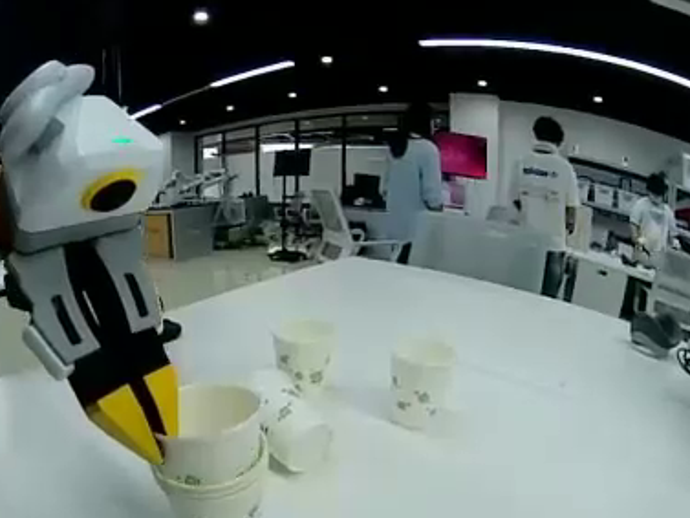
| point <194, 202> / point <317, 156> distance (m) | 2.030 |
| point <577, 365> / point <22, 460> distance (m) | 0.827 |
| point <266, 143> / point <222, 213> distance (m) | 1.444 |
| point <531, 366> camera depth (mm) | 567 |
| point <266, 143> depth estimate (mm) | 5974 |
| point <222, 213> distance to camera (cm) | 538.7 |
